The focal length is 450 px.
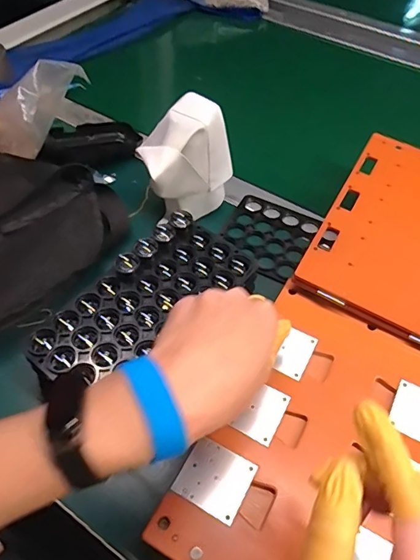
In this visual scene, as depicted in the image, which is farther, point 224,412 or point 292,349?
point 292,349

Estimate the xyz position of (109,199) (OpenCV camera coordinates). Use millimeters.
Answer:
(-110, -89, 494)

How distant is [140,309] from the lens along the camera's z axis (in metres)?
0.38

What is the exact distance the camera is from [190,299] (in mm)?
302

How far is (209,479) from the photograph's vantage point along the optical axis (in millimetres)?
320

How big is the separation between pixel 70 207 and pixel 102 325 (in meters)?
0.17

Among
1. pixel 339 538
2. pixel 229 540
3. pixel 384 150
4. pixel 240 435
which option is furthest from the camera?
pixel 384 150

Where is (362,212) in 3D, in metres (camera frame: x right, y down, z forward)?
(0.152, -0.067, 0.448)

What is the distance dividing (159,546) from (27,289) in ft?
0.87

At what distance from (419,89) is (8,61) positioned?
664mm

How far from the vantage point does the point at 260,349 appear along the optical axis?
0.28 meters

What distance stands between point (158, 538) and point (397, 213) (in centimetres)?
36.1

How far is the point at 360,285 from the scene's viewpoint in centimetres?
40.1

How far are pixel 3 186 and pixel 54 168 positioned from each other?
56 mm

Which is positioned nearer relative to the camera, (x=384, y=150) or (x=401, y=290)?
(x=401, y=290)

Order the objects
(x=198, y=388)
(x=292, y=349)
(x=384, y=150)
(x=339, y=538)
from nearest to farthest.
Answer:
(x=339, y=538)
(x=198, y=388)
(x=292, y=349)
(x=384, y=150)

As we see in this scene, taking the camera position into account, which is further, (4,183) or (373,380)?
(4,183)

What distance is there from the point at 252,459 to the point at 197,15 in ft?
2.66

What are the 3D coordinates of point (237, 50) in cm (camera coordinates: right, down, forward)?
(5.2, -43.9, 86.0)

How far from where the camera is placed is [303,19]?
2.674ft

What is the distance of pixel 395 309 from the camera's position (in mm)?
390

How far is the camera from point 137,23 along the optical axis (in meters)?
0.80

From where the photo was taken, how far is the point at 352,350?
385mm
